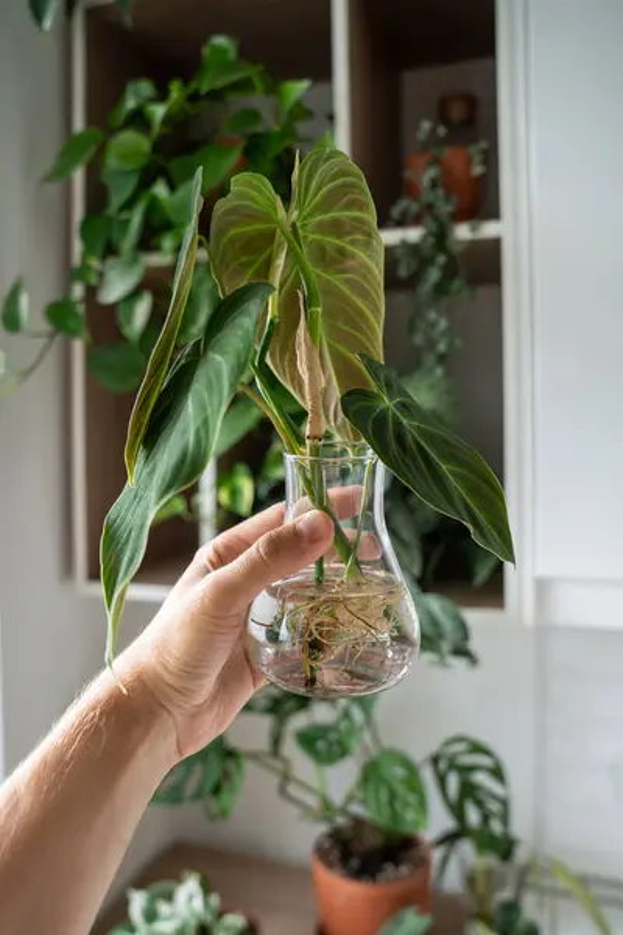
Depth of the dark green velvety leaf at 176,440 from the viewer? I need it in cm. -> 61.2
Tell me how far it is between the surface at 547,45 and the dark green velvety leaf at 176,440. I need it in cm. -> 63.2
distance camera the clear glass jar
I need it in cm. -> 72.1
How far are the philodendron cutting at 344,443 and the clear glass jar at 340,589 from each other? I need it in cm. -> 8.2
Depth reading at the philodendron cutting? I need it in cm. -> 72.3
